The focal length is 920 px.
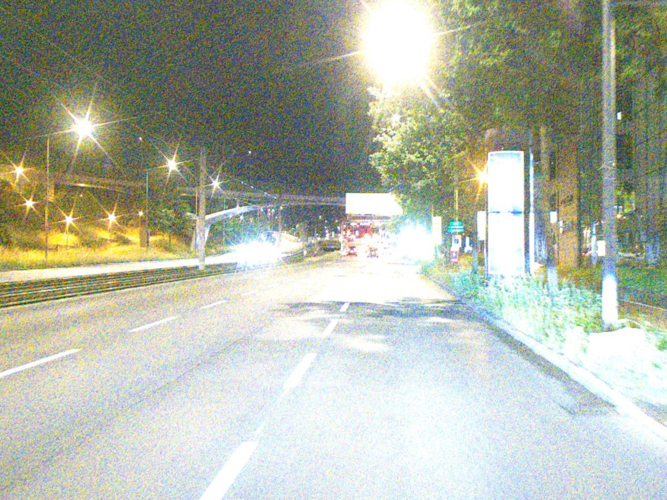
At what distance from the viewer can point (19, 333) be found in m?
14.9

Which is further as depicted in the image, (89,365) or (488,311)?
(488,311)

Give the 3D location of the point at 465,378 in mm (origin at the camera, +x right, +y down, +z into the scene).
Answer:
(1538, 1420, 10583)

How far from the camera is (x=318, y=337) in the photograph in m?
15.2

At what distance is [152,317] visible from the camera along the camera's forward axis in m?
18.4

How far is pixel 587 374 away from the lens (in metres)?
10.4

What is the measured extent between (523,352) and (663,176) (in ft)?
165

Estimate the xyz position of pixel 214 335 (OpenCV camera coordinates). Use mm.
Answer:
(-1914, 1325, 15186)

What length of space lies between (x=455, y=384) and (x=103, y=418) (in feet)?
12.8

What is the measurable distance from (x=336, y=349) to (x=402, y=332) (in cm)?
333

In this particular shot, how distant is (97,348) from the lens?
13.3 meters

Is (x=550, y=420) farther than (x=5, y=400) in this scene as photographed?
No

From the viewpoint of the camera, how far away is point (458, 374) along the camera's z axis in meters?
10.8

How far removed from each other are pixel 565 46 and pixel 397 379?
10.3m

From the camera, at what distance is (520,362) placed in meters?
12.2

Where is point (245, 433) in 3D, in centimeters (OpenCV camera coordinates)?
(-69, 138, 740)

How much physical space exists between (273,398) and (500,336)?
24.7 ft

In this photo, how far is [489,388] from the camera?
386 inches

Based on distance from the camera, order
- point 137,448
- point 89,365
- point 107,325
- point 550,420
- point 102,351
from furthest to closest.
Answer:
point 107,325 > point 102,351 > point 89,365 > point 550,420 > point 137,448

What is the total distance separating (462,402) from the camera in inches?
354

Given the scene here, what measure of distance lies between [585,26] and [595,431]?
14916 millimetres

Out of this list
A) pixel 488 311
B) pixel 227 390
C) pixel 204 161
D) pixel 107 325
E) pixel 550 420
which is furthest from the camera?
pixel 204 161

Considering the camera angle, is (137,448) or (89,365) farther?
(89,365)
